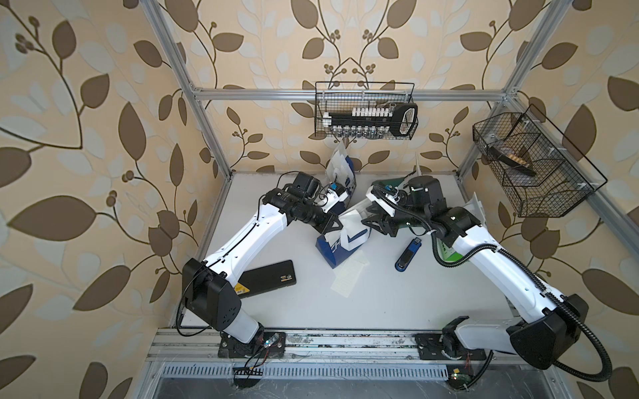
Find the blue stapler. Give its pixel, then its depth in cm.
(405, 259), 93.9 cm
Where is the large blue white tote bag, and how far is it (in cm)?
(340, 164), 100.8 cm
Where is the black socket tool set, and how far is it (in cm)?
(397, 119), 85.3 cm
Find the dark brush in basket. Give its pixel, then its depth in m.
(513, 161), 0.757 m
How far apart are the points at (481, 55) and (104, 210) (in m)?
1.212
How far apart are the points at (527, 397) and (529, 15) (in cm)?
112.6
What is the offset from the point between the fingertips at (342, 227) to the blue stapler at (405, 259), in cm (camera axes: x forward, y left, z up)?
17.5, -25.2, -14.2
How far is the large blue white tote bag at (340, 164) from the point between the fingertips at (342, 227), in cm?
33.6
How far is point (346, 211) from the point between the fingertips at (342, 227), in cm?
5.5
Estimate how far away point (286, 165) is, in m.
1.229
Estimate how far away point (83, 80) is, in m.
0.548
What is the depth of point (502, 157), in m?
0.745
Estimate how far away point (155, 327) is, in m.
0.786
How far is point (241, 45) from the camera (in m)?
0.823
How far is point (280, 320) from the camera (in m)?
0.863
